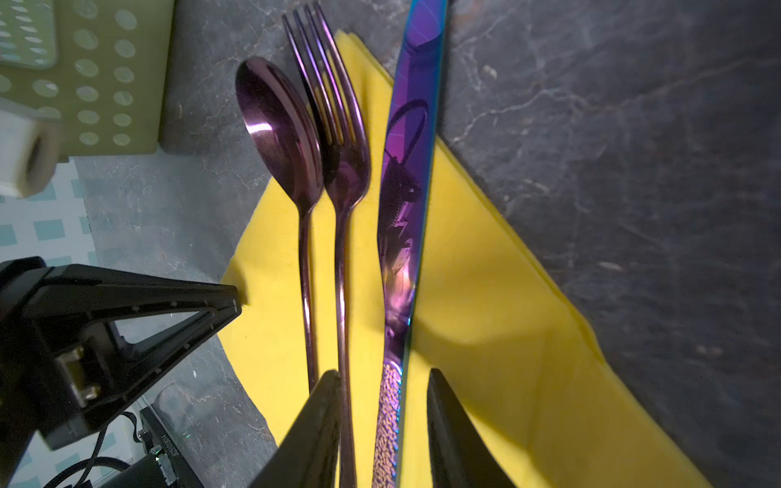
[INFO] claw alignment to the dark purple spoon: Left by 1.4in, up by 3.0in
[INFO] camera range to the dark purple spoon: 3.9in
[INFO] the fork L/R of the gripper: Left
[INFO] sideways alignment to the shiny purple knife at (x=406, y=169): Right by 0.3in
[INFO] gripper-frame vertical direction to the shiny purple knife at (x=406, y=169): Up
